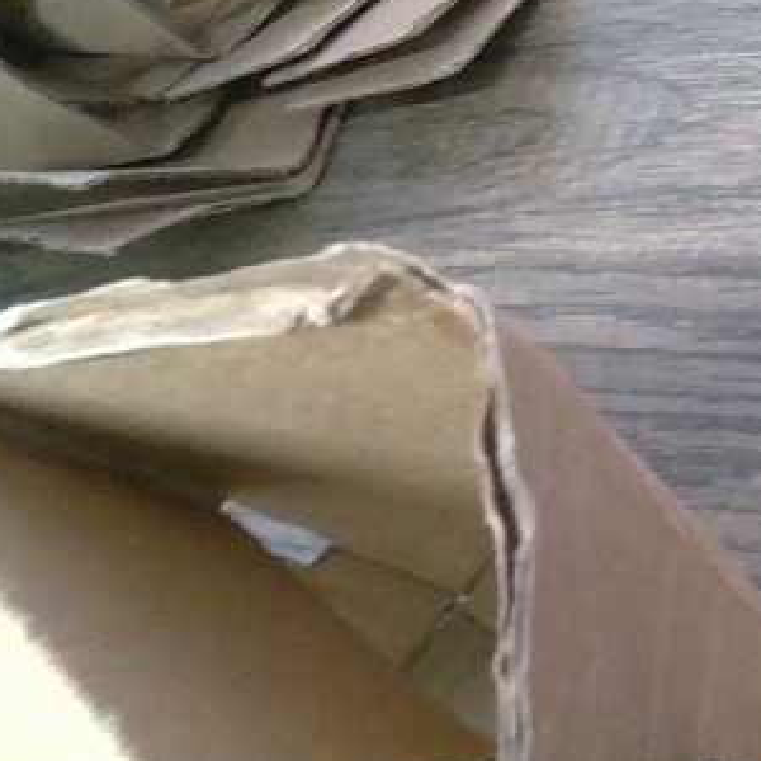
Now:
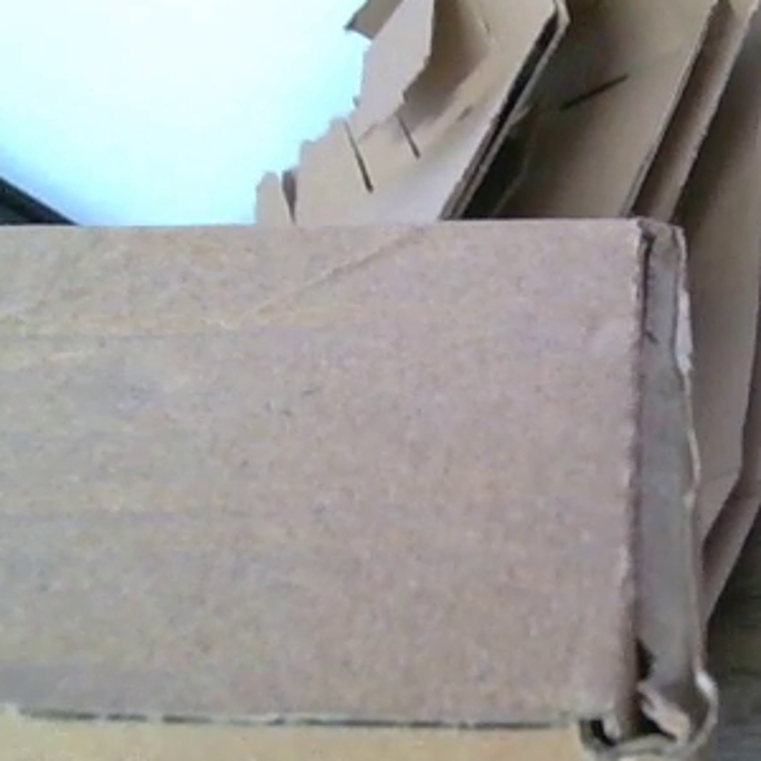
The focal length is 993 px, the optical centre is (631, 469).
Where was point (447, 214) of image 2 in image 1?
out of view
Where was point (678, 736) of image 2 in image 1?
moved
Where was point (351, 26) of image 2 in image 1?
out of view
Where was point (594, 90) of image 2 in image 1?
out of view
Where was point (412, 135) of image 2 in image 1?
out of view
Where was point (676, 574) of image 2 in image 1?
moved
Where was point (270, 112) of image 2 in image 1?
out of view
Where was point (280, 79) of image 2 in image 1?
out of view
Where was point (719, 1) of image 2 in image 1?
out of view
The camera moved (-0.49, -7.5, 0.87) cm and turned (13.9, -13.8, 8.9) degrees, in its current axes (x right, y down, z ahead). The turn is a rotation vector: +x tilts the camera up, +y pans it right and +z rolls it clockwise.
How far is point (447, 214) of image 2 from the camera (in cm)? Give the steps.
Same point in image 1: out of view, so can't triangulate
Depth by eye ≈ 32.9 cm
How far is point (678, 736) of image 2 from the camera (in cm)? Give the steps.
Same point in image 1: it moved, so can't triangulate
Depth by eye ≈ 6.1 cm
